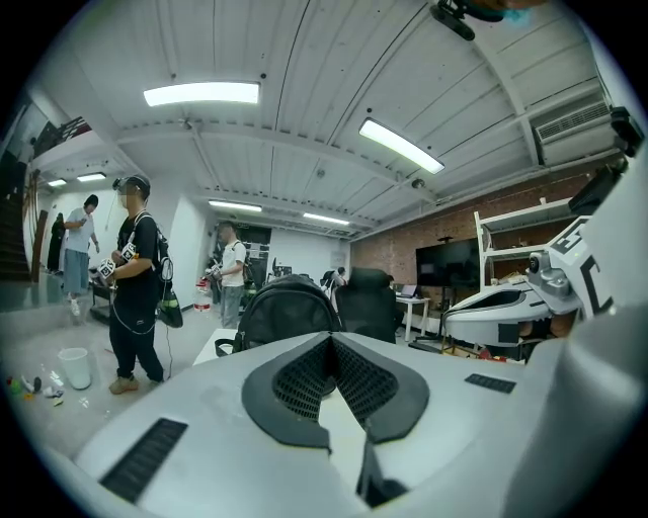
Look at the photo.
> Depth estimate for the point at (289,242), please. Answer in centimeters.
476 centimeters
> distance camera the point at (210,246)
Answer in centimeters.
393 centimeters
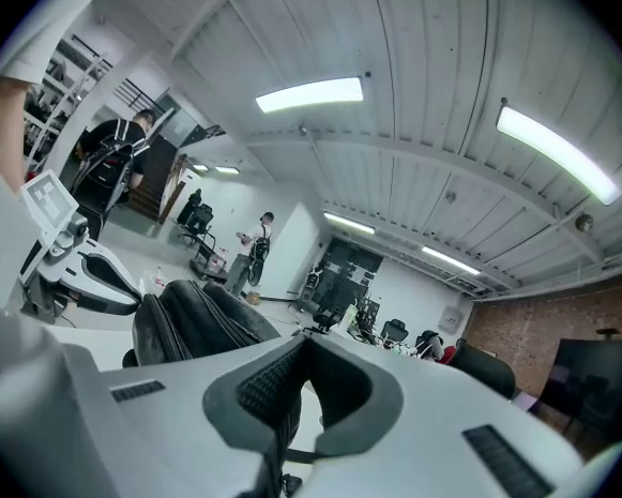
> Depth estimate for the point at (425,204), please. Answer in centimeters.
216 centimeters
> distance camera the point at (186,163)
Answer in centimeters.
446 centimeters
